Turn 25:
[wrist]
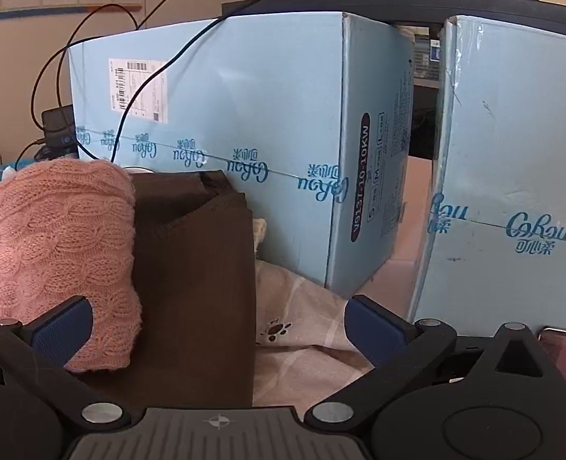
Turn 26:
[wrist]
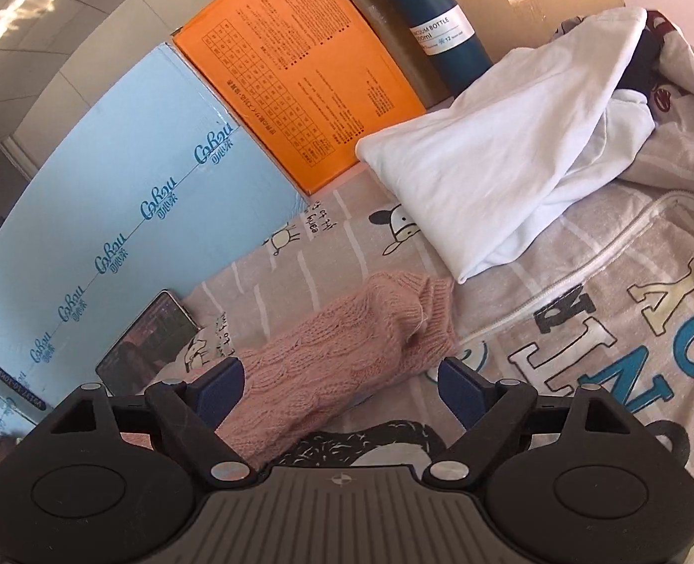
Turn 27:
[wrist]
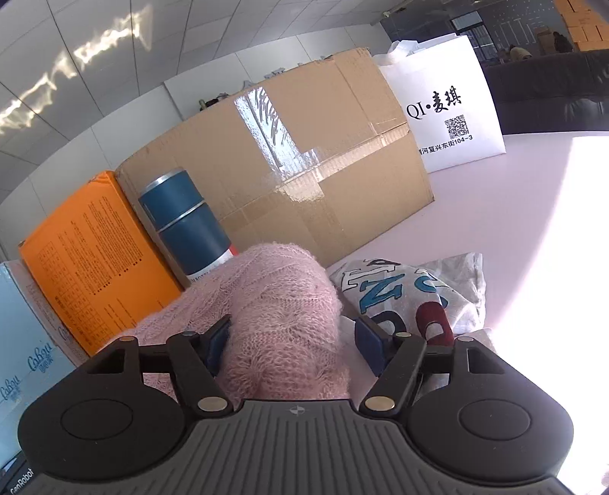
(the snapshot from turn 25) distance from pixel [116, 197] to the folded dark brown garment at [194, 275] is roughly 84 mm
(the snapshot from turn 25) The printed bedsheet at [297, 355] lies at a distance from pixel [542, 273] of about 202 mm.
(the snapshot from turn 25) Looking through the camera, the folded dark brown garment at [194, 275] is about 295 mm away.
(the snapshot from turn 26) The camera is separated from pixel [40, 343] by 361 mm.
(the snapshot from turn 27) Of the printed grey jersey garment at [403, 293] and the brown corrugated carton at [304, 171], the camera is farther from the brown corrugated carton.
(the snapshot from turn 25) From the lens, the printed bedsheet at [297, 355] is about 288 mm away.
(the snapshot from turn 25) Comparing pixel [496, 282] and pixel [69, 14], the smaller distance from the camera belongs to pixel [496, 282].
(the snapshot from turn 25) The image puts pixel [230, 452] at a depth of 50 mm.
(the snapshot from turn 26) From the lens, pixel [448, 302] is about 206 mm away.
